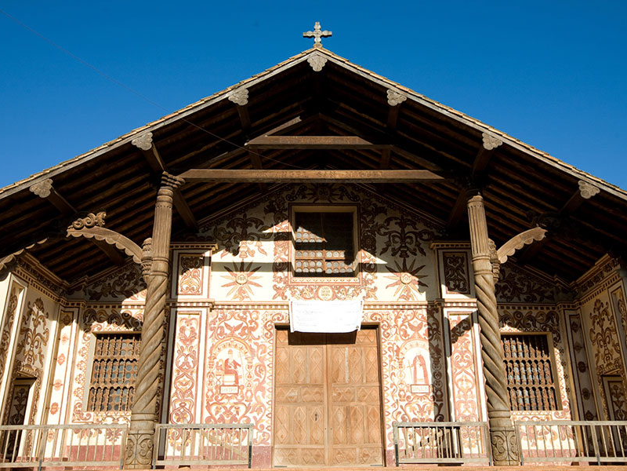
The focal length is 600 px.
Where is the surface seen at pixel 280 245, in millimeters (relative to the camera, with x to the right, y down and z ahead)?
(-698, 210, 12915)

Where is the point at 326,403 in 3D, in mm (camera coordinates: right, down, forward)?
(254, 3298, 11805)

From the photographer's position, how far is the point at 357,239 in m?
13.0

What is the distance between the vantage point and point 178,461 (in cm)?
978

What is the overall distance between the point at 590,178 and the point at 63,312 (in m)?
10.2

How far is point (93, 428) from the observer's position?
892cm

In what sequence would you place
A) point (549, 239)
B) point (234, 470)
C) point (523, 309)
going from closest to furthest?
point (234, 470) → point (549, 239) → point (523, 309)

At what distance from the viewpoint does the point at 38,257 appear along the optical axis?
443 inches

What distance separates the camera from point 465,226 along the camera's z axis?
1293 cm

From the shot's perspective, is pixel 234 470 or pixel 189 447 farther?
pixel 189 447

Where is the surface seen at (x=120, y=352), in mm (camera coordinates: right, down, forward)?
(-3974, 2410, 12380)

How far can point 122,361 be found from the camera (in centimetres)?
1234

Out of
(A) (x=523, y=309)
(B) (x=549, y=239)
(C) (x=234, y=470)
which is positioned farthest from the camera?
(A) (x=523, y=309)

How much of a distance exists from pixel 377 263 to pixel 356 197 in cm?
159

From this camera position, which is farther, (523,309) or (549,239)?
(523,309)

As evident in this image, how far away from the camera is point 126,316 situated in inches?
489

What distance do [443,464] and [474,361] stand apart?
219cm

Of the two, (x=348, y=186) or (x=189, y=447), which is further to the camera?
(x=348, y=186)

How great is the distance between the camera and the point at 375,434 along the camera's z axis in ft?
38.0

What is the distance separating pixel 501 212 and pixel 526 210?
710mm

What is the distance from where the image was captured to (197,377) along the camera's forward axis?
1178 cm

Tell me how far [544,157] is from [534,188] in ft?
2.63

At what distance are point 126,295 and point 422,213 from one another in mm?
6534
